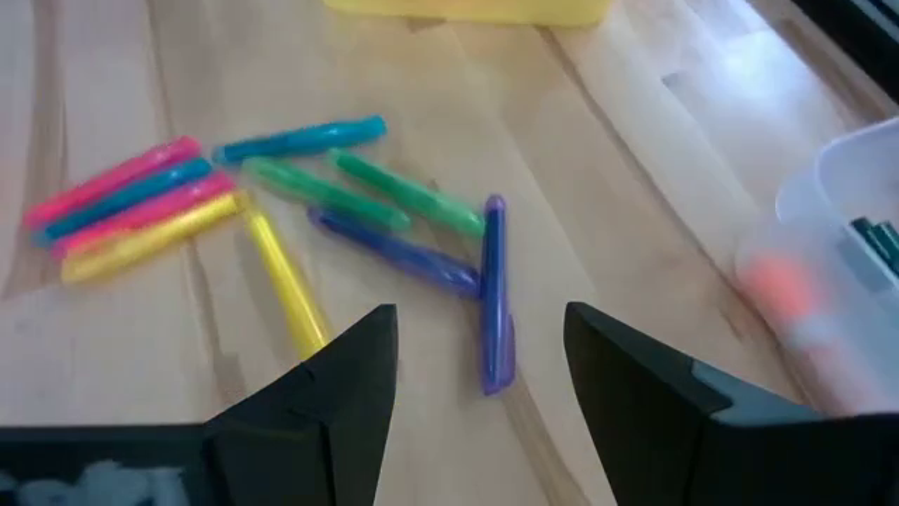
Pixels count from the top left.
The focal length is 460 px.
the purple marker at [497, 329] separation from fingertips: 0.08 m
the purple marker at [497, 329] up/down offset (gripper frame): down 0.04 m
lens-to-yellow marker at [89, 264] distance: 0.21 m
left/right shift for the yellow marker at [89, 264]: left 0.17 m
